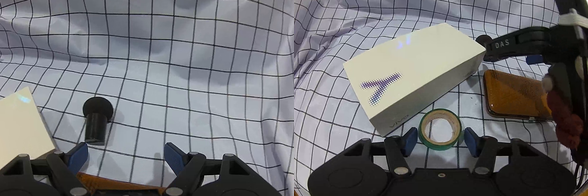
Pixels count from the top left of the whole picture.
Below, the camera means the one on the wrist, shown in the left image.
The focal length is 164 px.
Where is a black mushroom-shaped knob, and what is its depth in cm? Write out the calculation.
Pixel: (97, 122)
Opposite edges: (98, 97), (98, 145)
Size in the image = 145 − 97 = 48 px
Actual size ≈ 5.5 cm
Distance = focal length × actual size / size in the image = 164 × 5.5 / 48 = 18.8 cm
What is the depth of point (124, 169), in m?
0.17
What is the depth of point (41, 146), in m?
0.12
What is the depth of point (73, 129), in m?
0.19
